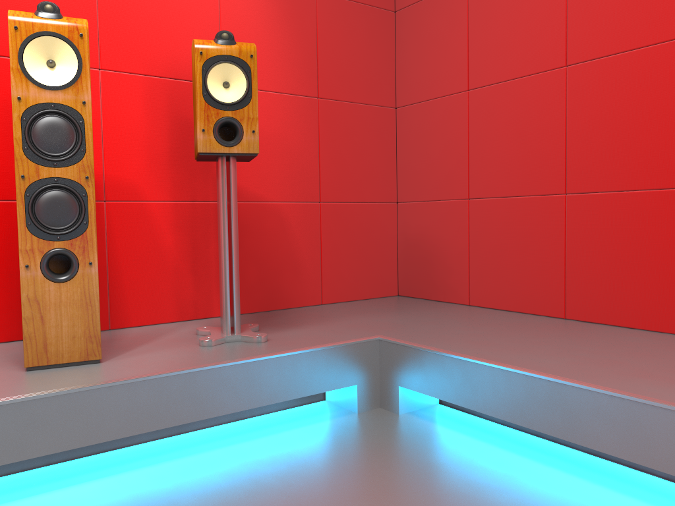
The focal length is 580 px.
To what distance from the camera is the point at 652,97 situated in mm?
2033

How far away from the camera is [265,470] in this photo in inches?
61.3

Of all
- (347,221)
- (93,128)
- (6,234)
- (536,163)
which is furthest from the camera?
(347,221)

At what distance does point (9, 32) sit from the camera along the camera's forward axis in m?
1.60

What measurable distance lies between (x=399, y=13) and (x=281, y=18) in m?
0.71

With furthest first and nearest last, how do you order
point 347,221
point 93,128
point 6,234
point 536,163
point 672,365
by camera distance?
point 347,221, point 536,163, point 93,128, point 6,234, point 672,365

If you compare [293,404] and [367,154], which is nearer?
[293,404]

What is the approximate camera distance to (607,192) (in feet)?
7.16

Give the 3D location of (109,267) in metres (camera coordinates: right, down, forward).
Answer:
(-0.88, 0.05, 2.27)

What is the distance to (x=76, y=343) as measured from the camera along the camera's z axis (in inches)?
67.1

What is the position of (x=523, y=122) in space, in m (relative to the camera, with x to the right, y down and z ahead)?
(0.78, -0.55, 2.46)

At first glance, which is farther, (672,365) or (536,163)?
(536,163)

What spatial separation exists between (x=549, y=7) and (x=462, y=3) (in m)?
0.48

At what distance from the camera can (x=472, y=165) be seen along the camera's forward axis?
269cm

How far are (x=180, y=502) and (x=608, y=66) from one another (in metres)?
2.03

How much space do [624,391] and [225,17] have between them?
6.91 feet

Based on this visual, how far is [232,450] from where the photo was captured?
1.69 m

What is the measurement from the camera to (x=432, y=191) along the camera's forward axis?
9.56 feet

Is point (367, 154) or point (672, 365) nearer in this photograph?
point (672, 365)

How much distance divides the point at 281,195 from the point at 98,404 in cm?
142

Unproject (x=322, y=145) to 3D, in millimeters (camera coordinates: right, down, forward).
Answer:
(-75, -518, 2829)

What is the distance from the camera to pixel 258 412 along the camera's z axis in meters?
2.00

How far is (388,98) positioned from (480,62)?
0.58m
